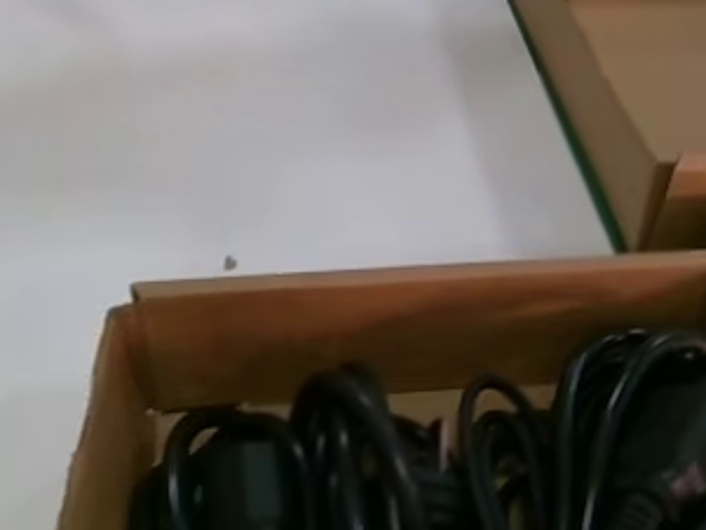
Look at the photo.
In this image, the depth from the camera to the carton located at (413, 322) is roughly 278 millimetres.
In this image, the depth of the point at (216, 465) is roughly 236 millimetres.
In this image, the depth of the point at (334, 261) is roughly 350 millimetres.
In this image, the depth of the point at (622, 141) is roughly 346 millimetres.
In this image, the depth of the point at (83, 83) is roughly 436 millimetres.
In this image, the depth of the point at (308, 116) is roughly 419 millimetres.
